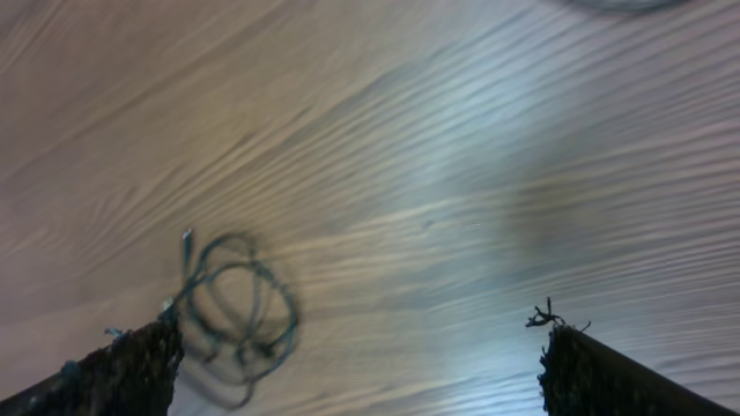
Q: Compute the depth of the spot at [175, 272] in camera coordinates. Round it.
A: 0.45 m
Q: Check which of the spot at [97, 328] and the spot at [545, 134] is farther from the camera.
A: the spot at [97, 328]
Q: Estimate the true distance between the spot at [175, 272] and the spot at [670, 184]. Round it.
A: 0.49 m
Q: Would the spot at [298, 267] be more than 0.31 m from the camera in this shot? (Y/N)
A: Y
